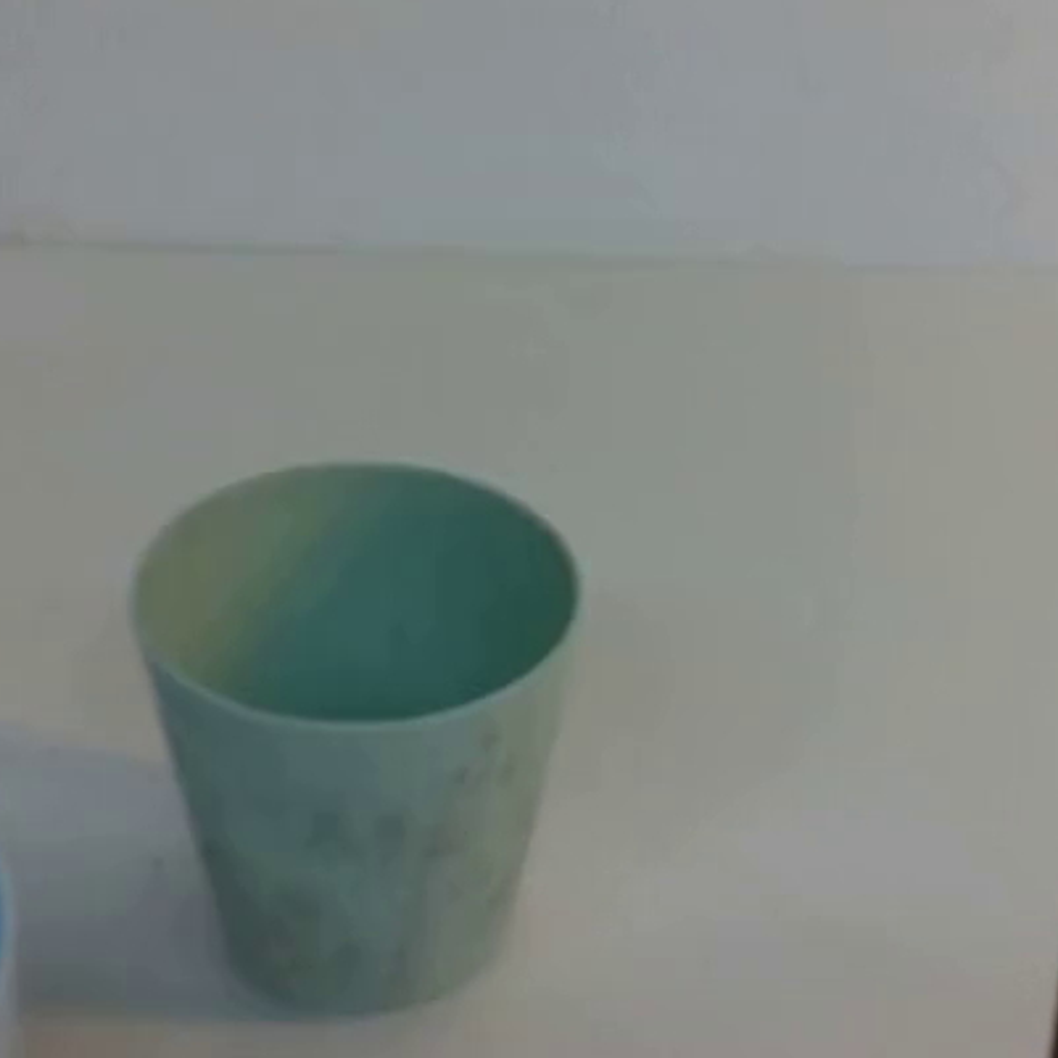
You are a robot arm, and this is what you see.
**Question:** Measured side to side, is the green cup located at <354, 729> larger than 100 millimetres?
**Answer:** no

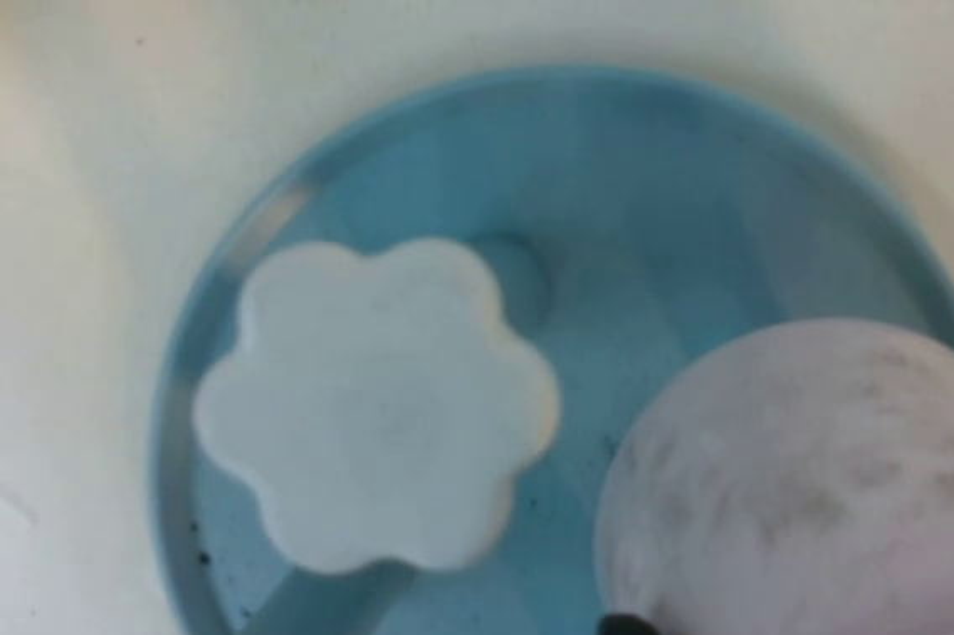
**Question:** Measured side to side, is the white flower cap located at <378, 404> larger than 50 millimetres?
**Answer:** no

